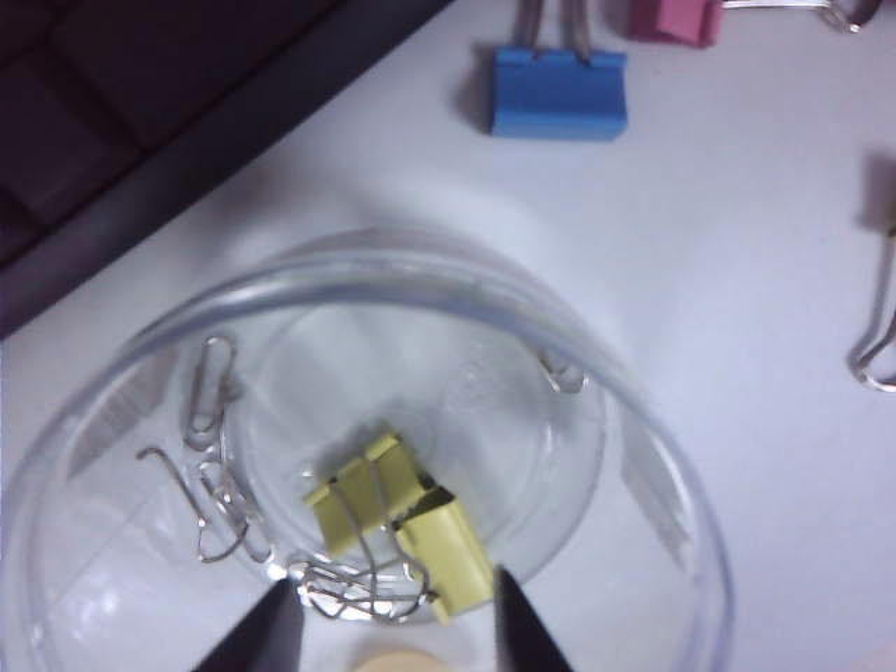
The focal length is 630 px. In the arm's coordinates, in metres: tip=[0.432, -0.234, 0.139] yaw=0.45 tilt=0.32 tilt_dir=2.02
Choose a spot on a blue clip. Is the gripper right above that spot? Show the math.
Blue clip: at (559, 94)
Where the gripper would land: (416, 476)
Offset right in the picture ≈ 0.025 m
Offset up in the picture ≈ 0.079 m
Picture right, in the arm's axes = (cos(yaw), sin(yaw)) = (cos(0.45), sin(0.45)) = (0.900, 0.435)
Picture up, in the arm's axes = (-sin(yaw), cos(yaw)) = (-0.435, 0.900)
Move = offset right × picture right + offset up × picture up = 0.025 × (0.900, 0.435) + 0.079 × (-0.435, 0.900) = (-0.012, 0.082) m
Goal = tip + move = (0.432, -0.234) + (-0.012, 0.082) = (0.420, -0.152) m
Length of the move = √((-0.012)² + 0.082²) = 0.083 m
Lined up (within 0.02 m)? 0.083 ≥ 0.02, so no
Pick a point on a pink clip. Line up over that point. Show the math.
Pink clip: at (675, 21)
Where the gripper would land: (416, 476)
Offset right in the picture ≈ 0.045 m
Offset up in the picture ≈ 0.091 m
Picture right, in the arm's axes = (cos(yaw), sin(yaw)) = (cos(0.45), sin(0.45)) = (0.900, 0.435)
Picture up, in the arm's axes = (-sin(yaw), cos(yaw)) = (-0.435, 0.900)
Move = offset right × picture right + offset up × picture up = 0.045 × (0.900, 0.435) + 0.091 × (-0.435, 0.900) = (0.001, 0.101) m
Goal = tip + move = (0.432, -0.234) + (0.001, 0.101) = (0.433, -0.133) m
Length of the move = √(0.001² + 0.101²) = 0.101 m
Lined up to begin with (within 0.02 m)? 0.101 ≥ 0.02, so no
